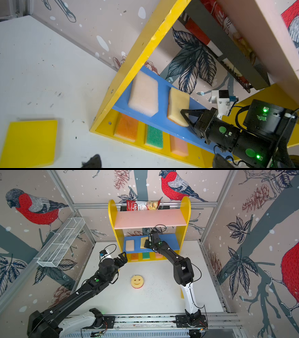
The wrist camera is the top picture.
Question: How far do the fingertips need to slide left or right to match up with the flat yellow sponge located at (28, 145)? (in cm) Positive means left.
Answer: 24.9

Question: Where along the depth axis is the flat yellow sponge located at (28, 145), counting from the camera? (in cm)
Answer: 22.6

